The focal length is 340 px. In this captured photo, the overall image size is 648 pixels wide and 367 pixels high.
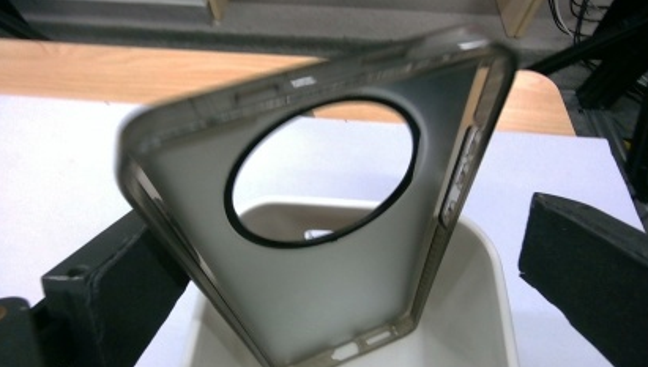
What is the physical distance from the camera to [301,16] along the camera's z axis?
4.327ft

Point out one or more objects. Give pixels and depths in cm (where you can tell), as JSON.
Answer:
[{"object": "white bin", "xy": [478, 307], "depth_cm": 12.1}, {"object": "translucent grey phone case", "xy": [330, 278]}]

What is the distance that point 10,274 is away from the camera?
208mm

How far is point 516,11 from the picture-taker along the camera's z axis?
1218 millimetres

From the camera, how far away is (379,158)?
9.93 inches

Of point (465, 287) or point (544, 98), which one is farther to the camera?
point (544, 98)

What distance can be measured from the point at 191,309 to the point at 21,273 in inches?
4.37

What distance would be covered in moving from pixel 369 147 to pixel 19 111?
287mm

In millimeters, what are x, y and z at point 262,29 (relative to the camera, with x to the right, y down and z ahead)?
(-231, -582, 1285)

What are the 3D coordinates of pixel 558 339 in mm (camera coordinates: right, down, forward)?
(130, 86, 188)

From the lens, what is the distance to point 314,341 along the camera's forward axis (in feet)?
0.484

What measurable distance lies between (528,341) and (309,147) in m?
0.182

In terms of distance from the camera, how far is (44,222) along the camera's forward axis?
226 mm

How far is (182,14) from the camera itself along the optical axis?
1.335 m

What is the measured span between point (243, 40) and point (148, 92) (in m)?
1.051

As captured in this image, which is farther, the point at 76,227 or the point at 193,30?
the point at 193,30

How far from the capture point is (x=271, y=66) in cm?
32.8

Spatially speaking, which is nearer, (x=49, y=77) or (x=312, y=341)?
(x=312, y=341)
